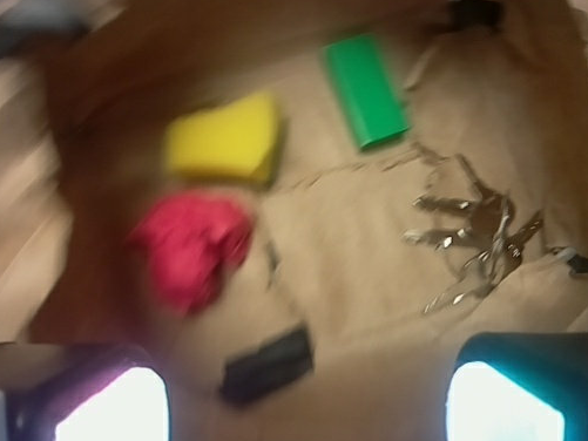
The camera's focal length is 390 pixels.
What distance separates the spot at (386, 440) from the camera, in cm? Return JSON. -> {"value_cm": 20.1}
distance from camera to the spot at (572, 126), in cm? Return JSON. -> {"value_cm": 19.8}
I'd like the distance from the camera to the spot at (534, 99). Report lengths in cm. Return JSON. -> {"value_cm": 21.6}
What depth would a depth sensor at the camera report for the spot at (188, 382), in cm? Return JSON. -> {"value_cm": 20.6}
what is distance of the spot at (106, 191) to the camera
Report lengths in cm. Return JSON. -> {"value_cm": 21.7}
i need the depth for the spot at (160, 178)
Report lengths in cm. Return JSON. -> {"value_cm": 22.0}
